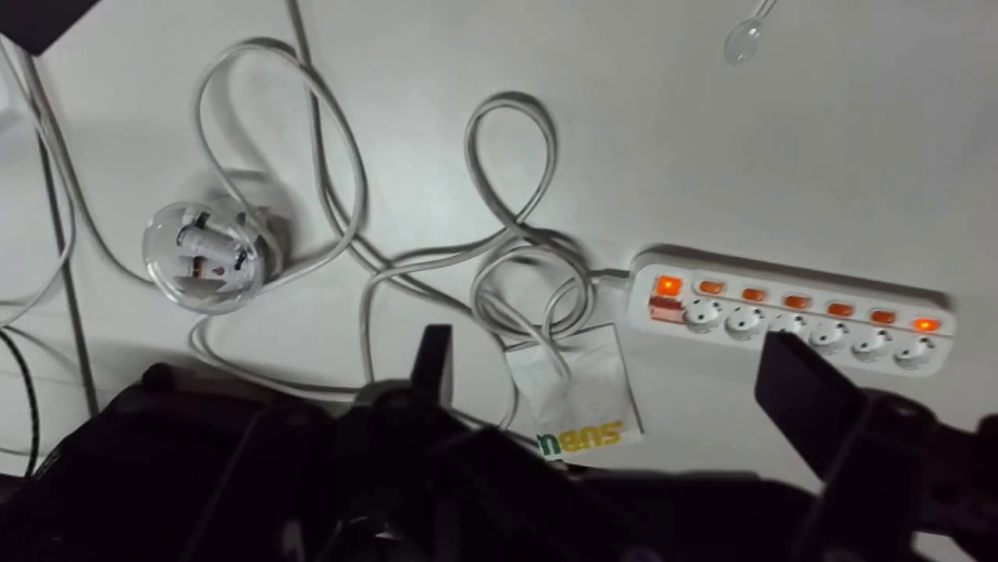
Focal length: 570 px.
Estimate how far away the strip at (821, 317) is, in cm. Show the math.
Physical span ≈ 32.0 cm
Edge pixels: (630, 284), (954, 340)
Span in pixels = √((954 − 630)² + (340 − 284)²) = 329 px
Depth = focal length × physical span ÷ span in pixels = 570 × 32.0 ÷ 329 = 55.4 cm
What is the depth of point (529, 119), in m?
0.555
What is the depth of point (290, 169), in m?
0.596
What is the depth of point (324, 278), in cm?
64.0
